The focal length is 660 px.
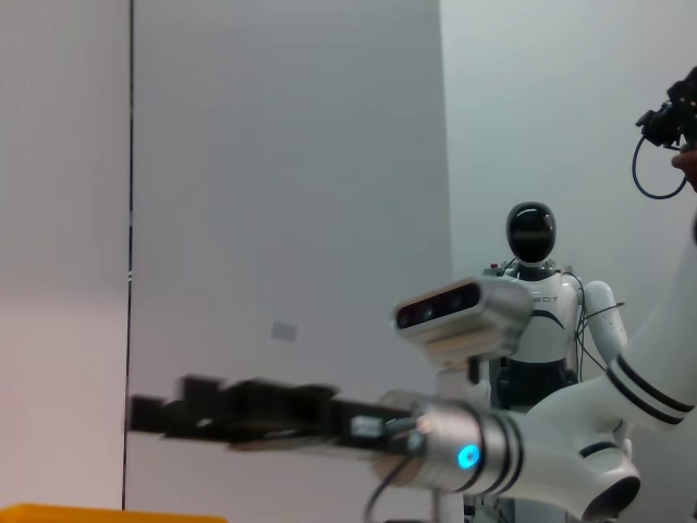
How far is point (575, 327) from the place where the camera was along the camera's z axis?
2.272 metres

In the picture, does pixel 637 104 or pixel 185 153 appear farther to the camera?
pixel 637 104

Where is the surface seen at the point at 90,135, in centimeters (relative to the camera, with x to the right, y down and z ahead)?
(-29.1, -15.0, 77.8)

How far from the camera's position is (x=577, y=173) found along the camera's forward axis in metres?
2.791

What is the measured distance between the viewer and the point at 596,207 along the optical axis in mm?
2755

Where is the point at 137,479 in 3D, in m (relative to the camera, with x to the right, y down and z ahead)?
(-0.243, 0.258, 0.800)

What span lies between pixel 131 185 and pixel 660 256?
7.894 feet

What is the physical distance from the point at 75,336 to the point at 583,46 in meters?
2.755

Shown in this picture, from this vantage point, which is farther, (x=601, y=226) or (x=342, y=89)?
(x=601, y=226)

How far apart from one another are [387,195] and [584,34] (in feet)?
8.278

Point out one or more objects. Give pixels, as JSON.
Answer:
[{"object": "trash can", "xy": [109, 512]}]

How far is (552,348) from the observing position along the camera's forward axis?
2.272 meters

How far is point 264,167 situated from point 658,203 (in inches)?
92.80

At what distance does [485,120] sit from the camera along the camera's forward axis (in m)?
2.891

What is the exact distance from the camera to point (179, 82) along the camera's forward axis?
2.821ft

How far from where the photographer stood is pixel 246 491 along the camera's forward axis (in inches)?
30.54

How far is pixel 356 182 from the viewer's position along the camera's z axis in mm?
802

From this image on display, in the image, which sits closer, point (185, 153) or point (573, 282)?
point (185, 153)
